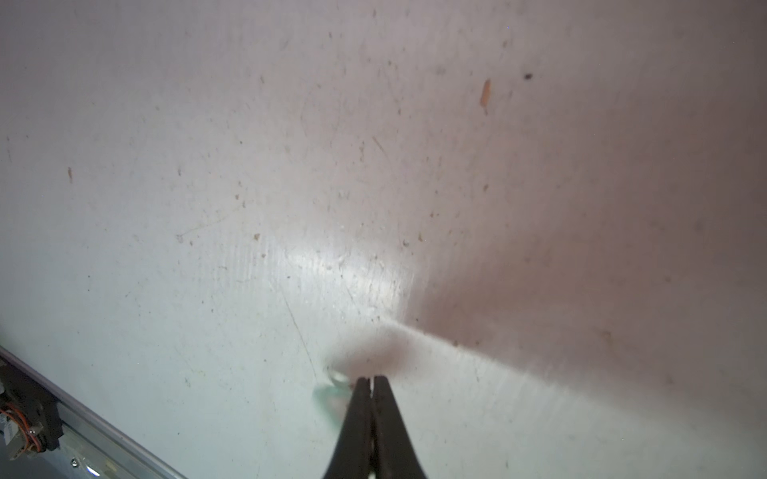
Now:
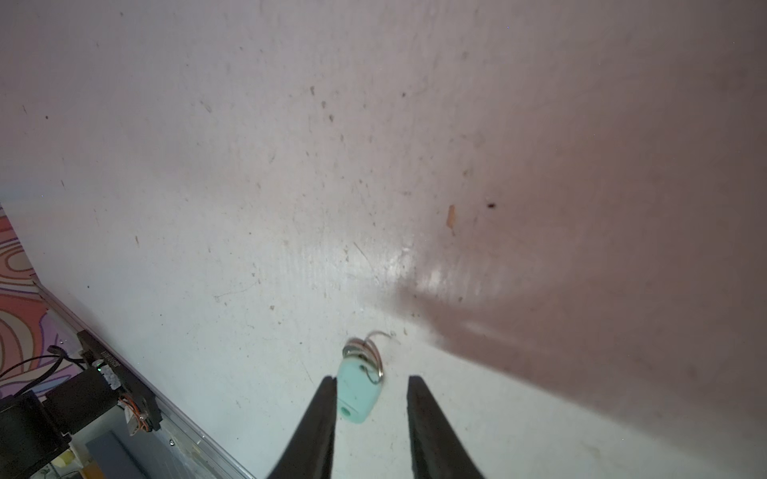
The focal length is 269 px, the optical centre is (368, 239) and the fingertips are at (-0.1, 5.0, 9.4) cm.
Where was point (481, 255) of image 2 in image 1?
[513, 133]
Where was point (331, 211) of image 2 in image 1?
[350, 103]
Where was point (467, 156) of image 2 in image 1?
[508, 25]
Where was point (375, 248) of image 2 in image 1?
[397, 141]
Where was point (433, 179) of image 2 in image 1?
[471, 52]
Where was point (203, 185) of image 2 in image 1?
[185, 85]
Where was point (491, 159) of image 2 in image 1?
[532, 27]
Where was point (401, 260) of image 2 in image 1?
[426, 151]
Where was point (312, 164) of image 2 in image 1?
[334, 47]
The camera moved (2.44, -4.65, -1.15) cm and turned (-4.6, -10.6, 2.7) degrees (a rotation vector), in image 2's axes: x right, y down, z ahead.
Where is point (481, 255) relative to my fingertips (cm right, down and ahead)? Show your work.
In image 1: (513, 133)
Lens distortion: small
Corrected for the turn = (513, 133) rotated by (4.6, 10.6, -2.7) degrees = (586, 82)
Shift in y = 82 - 255 = -173 px
Pixels from centre = 82 - 239 = -157 px
Depth = (focal length · move down - pixels from centre · move ahead) / shift = (269 · (-4.65) - (-157) · (-1.15)) / (-173) = (-1250.85 - 180.55) / (-173) = -1431.4 / (-173) = 8.3 cm
Right of the camera = (x - centre x) · depth / focal length = (481 - 368) · 8.3 / 269 = 3.5 cm
Down from the camera = (y - centre y) · depth / focal length = (255 - 239) · 8.3 / 269 = 0.5 cm
From the fingertips = (right, down, depth) - fingertips = (3.5, 0.5, 8.3) - (-0.1, 5.0, 9.4) = (3.6, -4.5, -1.1) cm
Between the fingers? no
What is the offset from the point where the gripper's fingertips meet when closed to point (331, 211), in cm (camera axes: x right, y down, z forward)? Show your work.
In image 1: (350, 103)
Lens distortion: small
Corrected for the turn = (350, 103) rotated by (4.6, 10.6, -2.7) degrees = (393, 74)
Shift in y = 74 - 211 = -137 px
Pixels from centre = 74 - 239 = -165 px
Depth = (focal length · move down - pixels from centre · move ahead) / shift = (269 · (-4.65) - (-165) · (-1.15)) / (-137) = (-1250.85 - 189.75) / (-137) = -1440.6 / (-137) = 10.5 cm
Right of the camera = (x - centre x) · depth / focal length = (331 - 368) · 10.5 / 269 = -1.4 cm
Down from the camera = (y - centre y) · depth / focal length = (211 - 239) · 10.5 / 269 = -1.1 cm
From the fingertips = (right, down, depth) - fingertips = (-1.4, -1.1, 10.5) - (-0.1, 5.0, 9.4) = (-1.3, -6.1, 1.1) cm
Between the fingers? no
